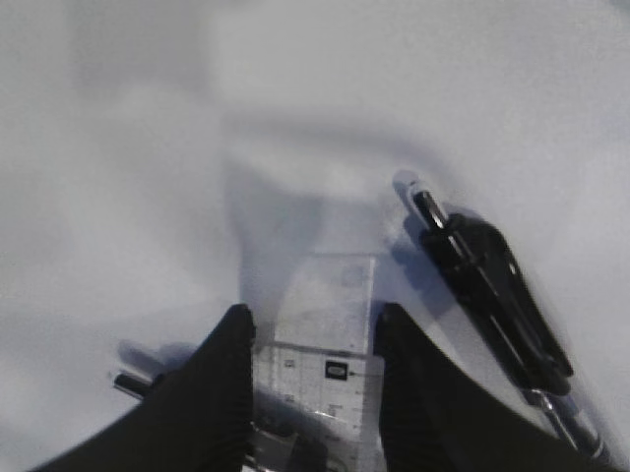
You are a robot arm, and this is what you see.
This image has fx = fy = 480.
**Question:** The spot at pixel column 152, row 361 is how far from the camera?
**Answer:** About 13.2 cm

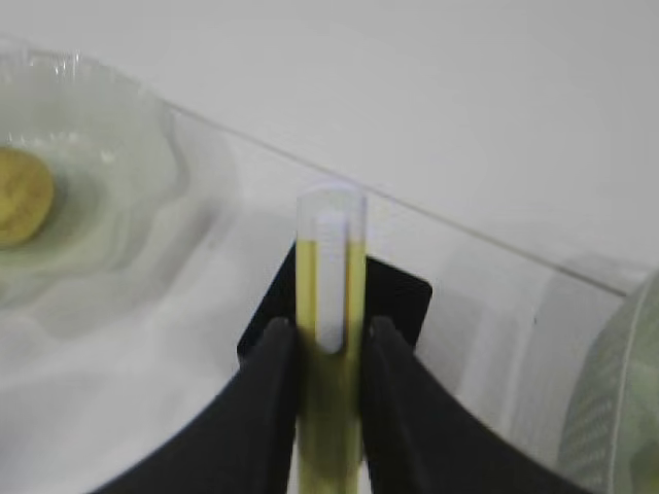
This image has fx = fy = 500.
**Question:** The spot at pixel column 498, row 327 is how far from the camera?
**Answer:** About 35.2 cm

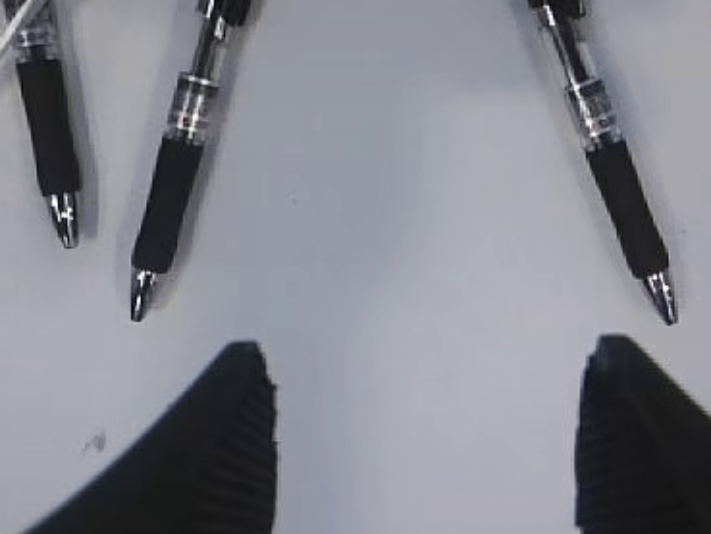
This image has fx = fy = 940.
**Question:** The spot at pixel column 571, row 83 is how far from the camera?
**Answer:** About 25.5 cm

